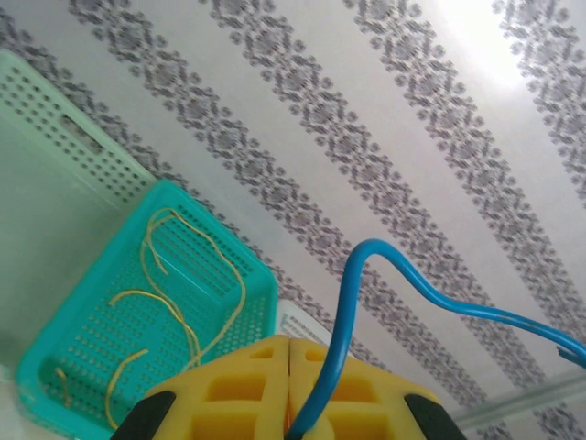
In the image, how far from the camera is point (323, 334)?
2.150ft

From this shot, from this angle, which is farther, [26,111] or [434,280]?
[434,280]

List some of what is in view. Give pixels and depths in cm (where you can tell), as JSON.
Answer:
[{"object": "blue cable", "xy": [341, 312]}, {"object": "teal basket", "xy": [261, 302], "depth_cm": 58.9}]

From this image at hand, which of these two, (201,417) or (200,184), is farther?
(200,184)

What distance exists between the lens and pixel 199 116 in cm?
52.0

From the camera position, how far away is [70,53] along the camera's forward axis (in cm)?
47.8

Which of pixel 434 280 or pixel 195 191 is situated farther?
pixel 434 280

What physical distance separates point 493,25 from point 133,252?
1.894 feet

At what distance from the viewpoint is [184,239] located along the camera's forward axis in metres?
0.574

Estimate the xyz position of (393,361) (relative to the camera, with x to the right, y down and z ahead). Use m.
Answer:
(0.237, 0.309, 0.799)

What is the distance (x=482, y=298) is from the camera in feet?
2.264

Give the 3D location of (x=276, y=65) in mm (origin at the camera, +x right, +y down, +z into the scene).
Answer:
(-15, -210, 479)

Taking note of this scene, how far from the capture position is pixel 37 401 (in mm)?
259

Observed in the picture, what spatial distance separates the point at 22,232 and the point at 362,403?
49.3cm

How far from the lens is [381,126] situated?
0.518 m

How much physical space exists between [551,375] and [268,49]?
2.979ft

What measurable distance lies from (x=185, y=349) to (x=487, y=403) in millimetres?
763

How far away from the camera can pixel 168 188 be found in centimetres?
52.7
